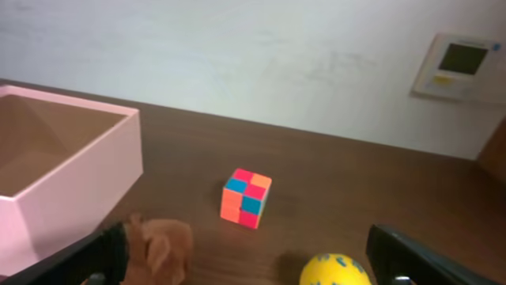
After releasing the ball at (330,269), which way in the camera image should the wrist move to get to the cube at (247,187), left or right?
Left.

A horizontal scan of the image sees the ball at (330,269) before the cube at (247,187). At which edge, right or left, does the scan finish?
Left.

